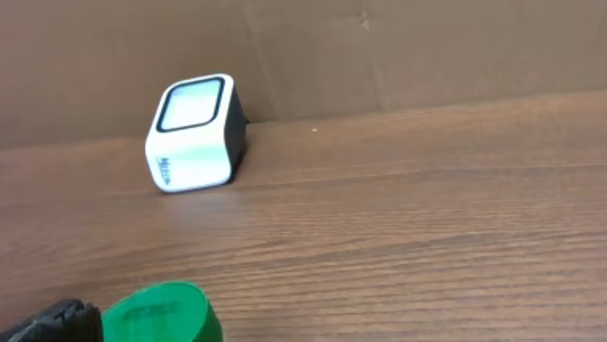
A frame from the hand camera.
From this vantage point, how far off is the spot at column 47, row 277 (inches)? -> 20.2 in
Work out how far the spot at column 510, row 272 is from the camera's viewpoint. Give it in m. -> 0.352 m
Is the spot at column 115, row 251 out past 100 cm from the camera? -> No
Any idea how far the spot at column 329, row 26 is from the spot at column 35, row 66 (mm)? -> 475 mm
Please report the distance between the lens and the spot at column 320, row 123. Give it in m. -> 0.668 m
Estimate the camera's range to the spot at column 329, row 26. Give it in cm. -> 62.4 cm
